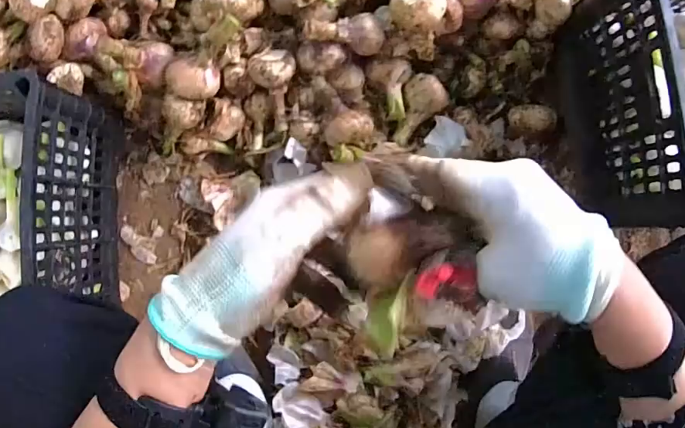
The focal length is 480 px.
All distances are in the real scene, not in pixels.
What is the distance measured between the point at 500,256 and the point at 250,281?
5.09 inches

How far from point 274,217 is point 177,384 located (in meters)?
0.107

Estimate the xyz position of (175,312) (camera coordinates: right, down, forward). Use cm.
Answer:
(-8.6, 5.1, 23.2)

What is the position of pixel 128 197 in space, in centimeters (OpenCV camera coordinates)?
(-29.6, -2.5, 61.3)

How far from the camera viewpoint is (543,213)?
0.734 ft

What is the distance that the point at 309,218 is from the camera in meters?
0.242

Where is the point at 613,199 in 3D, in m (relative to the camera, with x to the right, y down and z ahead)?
(0.327, -0.019, 0.508)

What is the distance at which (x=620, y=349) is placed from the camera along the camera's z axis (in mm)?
229

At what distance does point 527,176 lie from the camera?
23.7cm

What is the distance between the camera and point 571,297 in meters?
0.223

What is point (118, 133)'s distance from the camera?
607 mm

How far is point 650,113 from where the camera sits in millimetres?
401

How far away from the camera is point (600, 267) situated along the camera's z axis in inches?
8.55

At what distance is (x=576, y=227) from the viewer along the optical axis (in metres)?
0.221
